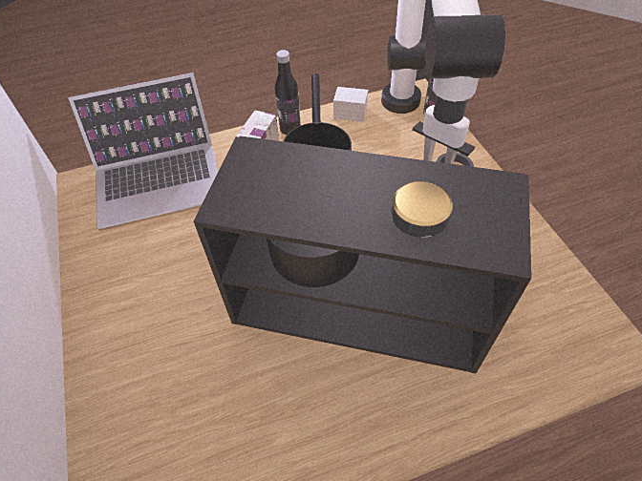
Is it the case that the laptop @ x=146, y=149 is closer to the camera than the can @ x=421, y=209? Yes or no? Answer: no
Depth reading at the bottle @ x=287, y=94? Round it. Write numbers in words. Answer: one hundred twenty-four centimetres
Estimate the distance between the camera and the surface at x=388, y=87. Round it. Write numbers in words. Answer: one hundred forty-one centimetres
What distance separates the surface at x=215, y=296 from the camera? Round it. Write numbers in words. Answer: one hundred four centimetres
Which one is more in the foreground, the surface at x=110, y=219 or the surface at x=254, y=239? Answer: the surface at x=254, y=239
What's the depth of the block @ x=350, y=104 in this frame? Round it. Write numbers in words. Answer: one hundred thirty-three centimetres
